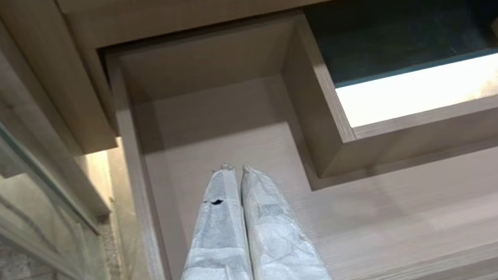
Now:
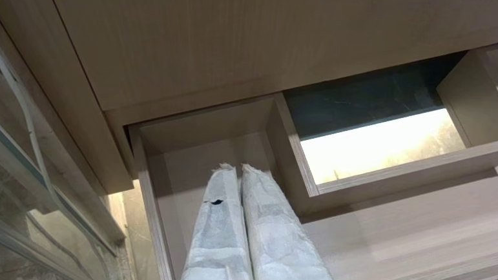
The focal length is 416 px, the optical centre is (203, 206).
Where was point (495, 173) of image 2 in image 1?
out of view
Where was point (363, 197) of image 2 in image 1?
[407, 152]
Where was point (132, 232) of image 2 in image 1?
[119, 207]
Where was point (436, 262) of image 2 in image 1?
out of view
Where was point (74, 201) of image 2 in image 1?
[33, 150]
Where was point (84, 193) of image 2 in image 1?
[49, 143]
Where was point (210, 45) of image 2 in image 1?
out of view
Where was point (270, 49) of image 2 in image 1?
out of view
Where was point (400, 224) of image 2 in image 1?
[453, 187]
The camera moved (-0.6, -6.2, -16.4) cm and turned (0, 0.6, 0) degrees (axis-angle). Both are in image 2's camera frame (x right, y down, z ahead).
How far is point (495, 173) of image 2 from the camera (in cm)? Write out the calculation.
Same point in image 1: out of view, so can't triangulate
Depth by eye ≈ 79.6 cm
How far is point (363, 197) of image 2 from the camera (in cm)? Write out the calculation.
Same point in image 1: (407, 152)
Lens distortion: small
With the camera's turn undone = (407, 152) rotated by (0, -0.6, 0) degrees = (402, 152)
Parallax in y = 152 − 197 = -45 px
Pixels from centre = 152 − 206 = -54 px
Depth = (focal length × move down − pixels from centre × move ahead) ÷ parallax = (416 × (-6.2) − (-54) × (-16.4)) ÷ (-45) = (-2579.2 − 885.6) ÷ (-45) = -3464.8 ÷ (-45) = 77.0 cm
